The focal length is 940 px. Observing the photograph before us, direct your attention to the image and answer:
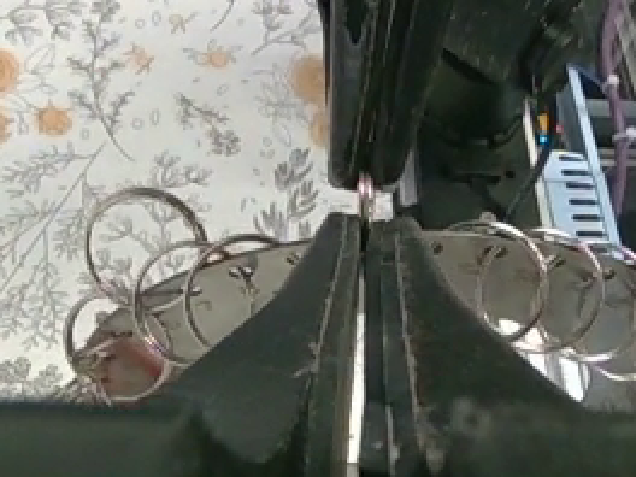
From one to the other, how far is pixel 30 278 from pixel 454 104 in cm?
25.1

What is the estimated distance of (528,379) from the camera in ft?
0.278

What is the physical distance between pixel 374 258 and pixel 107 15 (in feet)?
1.699

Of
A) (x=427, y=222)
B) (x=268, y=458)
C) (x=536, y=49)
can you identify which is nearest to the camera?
(x=268, y=458)

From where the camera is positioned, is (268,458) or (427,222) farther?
(427,222)

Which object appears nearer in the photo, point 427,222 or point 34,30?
point 427,222

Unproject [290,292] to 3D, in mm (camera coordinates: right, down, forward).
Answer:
(-3, 6, 109)

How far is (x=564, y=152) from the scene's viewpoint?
0.580 m

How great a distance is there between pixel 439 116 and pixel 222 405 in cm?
48.6

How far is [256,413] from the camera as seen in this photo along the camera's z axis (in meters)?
0.075

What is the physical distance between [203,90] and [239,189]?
74mm

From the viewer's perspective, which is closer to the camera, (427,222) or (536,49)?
(536,49)

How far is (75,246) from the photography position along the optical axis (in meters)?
0.515

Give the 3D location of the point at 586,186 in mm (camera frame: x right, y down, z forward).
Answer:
(165, -32, 567)

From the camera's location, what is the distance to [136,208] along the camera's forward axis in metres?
0.531

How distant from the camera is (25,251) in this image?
510 millimetres

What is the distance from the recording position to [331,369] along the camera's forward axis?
0.291 ft

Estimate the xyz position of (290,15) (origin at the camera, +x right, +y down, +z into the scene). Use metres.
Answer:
(-0.018, -0.149, 0.614)

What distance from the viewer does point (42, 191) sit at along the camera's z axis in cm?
53.0

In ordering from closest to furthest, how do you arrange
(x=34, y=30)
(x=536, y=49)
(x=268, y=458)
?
(x=268, y=458), (x=536, y=49), (x=34, y=30)

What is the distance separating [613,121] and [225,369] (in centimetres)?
55.5

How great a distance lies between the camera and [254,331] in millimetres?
97

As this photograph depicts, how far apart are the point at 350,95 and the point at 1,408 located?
106 millimetres
